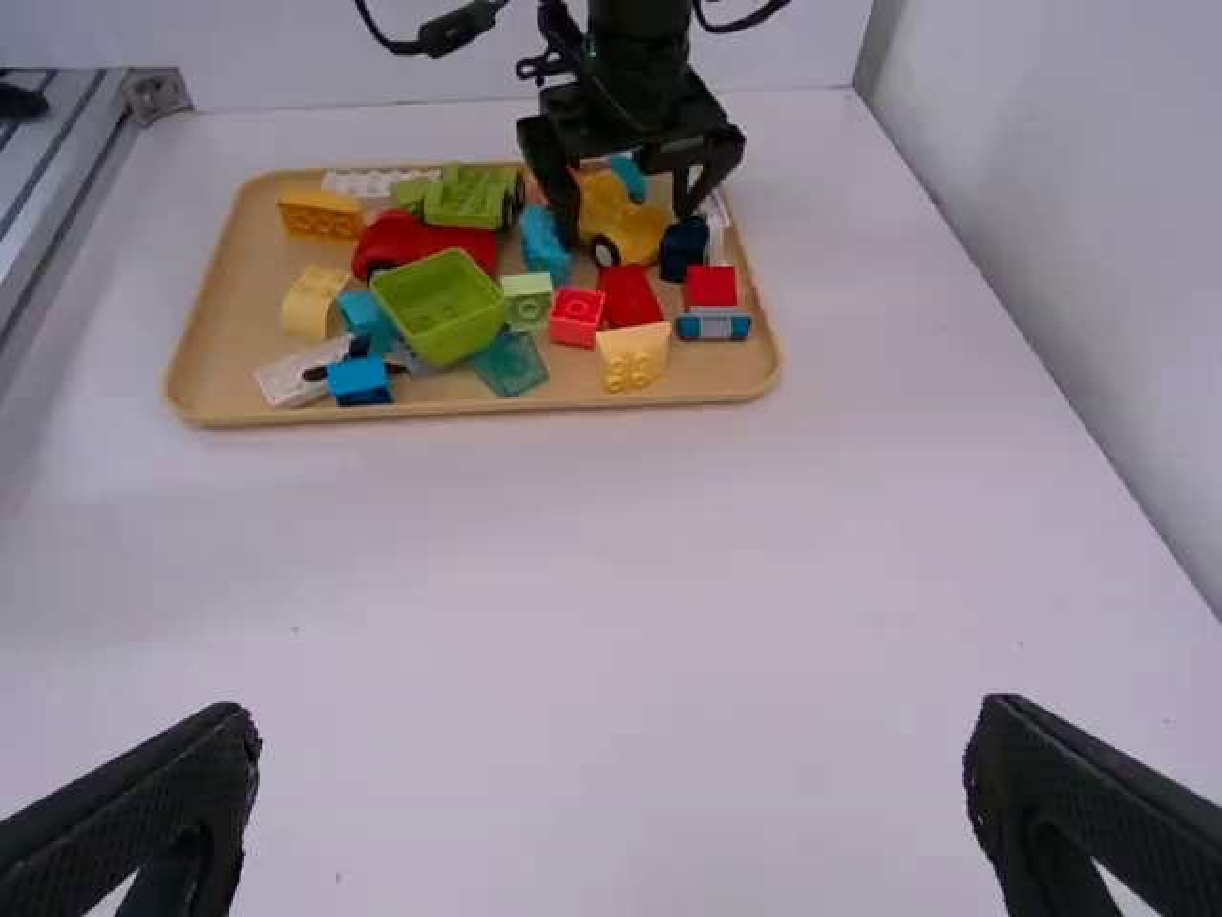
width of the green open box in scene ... 6.8 cm
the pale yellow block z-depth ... 45.2 cm
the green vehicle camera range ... 53.6 cm
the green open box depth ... 47.5 cm
